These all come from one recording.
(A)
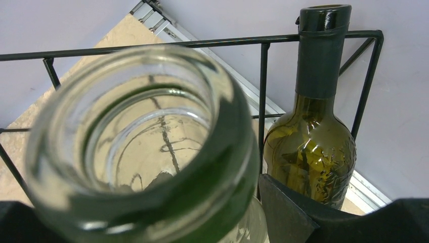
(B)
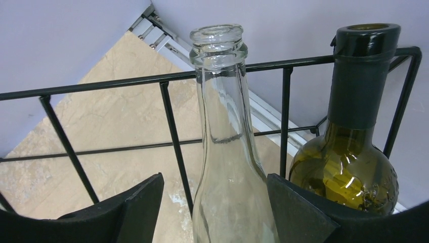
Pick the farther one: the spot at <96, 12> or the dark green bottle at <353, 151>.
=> spot at <96, 12>
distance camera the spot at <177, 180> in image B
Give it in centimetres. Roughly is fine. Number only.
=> 32
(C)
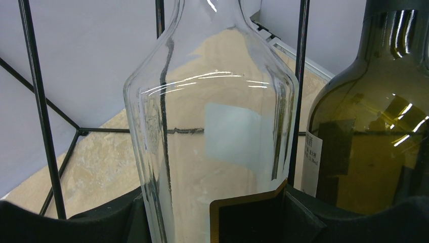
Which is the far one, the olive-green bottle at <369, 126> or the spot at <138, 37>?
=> spot at <138, 37>
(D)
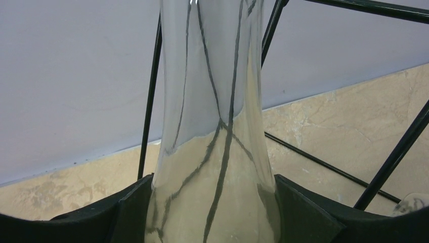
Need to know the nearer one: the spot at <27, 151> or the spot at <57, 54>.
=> spot at <57, 54>
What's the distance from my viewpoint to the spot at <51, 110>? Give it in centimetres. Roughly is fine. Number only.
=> 25
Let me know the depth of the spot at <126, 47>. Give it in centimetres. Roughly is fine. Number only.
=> 20
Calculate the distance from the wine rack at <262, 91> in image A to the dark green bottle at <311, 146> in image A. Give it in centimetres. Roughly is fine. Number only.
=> 6
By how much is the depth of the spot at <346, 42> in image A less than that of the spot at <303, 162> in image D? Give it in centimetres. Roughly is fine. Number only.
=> 8
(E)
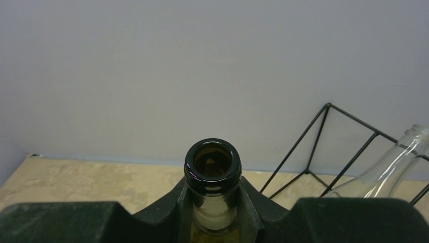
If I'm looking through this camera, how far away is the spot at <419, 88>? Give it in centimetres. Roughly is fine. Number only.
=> 32
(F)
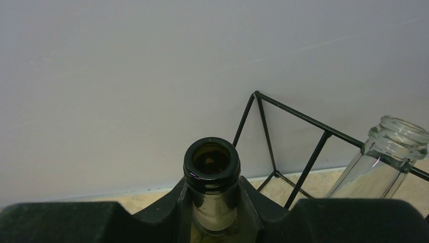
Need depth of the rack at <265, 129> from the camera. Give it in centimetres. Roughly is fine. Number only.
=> 28
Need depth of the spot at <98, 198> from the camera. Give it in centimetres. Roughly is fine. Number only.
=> 49
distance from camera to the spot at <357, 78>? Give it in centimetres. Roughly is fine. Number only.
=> 21
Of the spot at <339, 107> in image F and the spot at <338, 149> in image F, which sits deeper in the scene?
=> spot at <338, 149> in image F
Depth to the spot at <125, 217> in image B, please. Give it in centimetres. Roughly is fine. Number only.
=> 8
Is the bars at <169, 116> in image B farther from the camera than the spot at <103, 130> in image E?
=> no
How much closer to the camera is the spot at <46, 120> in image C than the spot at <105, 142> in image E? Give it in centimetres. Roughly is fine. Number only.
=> 42
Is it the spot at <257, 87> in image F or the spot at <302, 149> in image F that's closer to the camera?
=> spot at <257, 87> in image F
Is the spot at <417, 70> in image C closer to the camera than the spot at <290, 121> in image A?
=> yes
